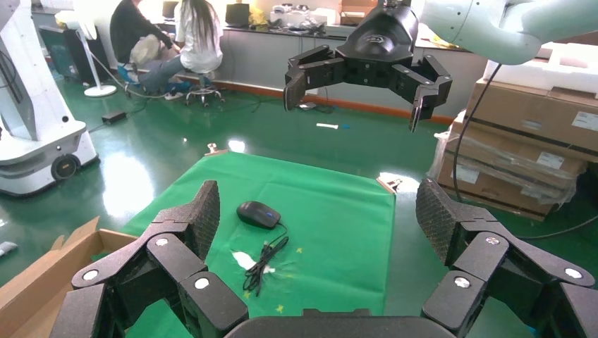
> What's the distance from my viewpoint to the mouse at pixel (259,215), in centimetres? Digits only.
68.4
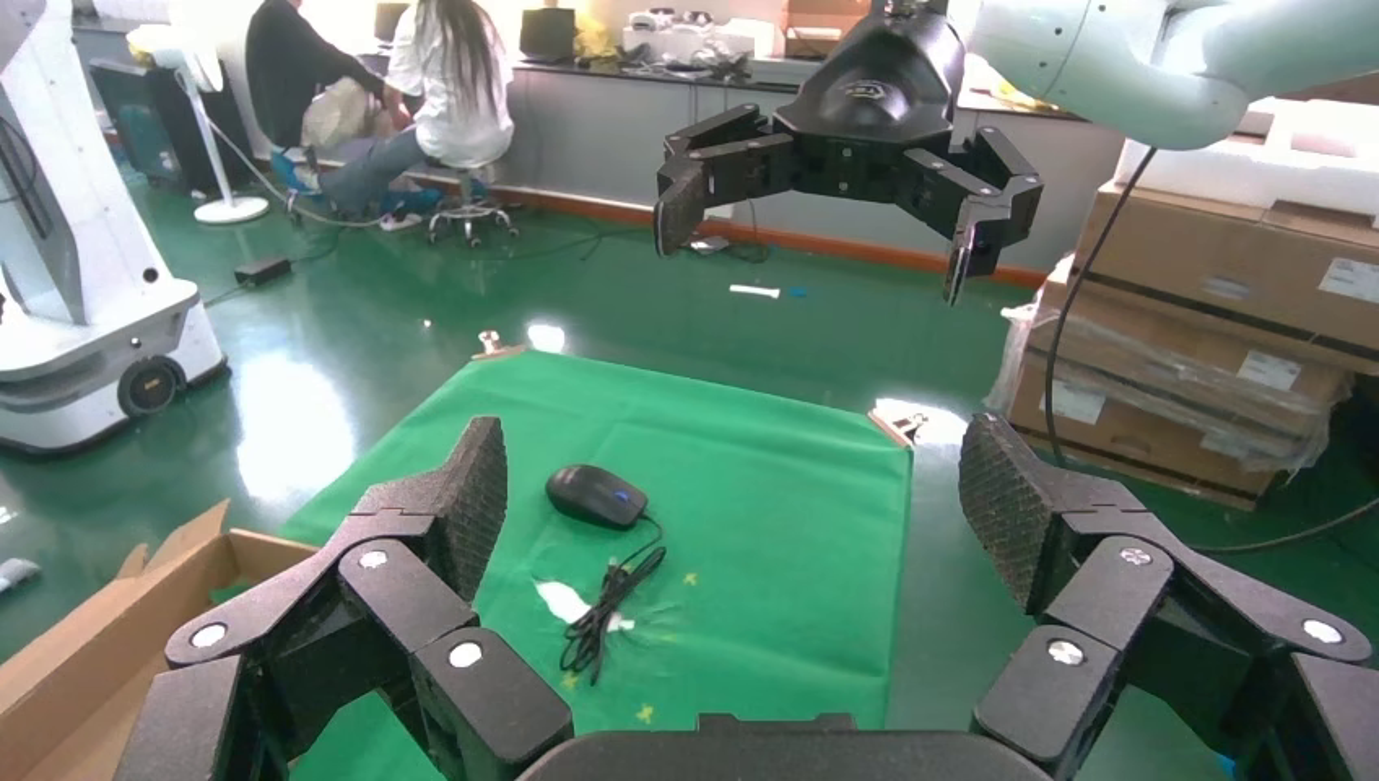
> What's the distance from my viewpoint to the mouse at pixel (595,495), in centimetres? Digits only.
68.4
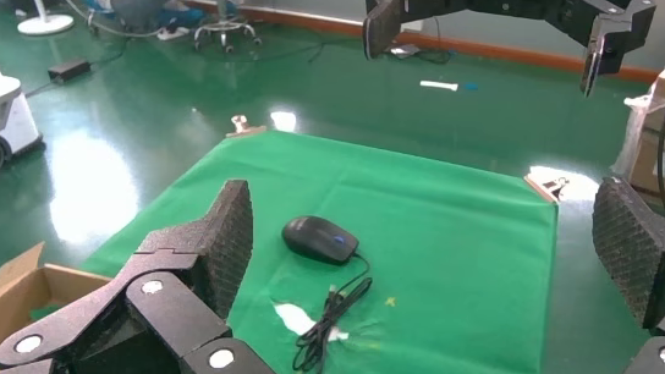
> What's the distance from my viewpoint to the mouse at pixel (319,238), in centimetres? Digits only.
68.5
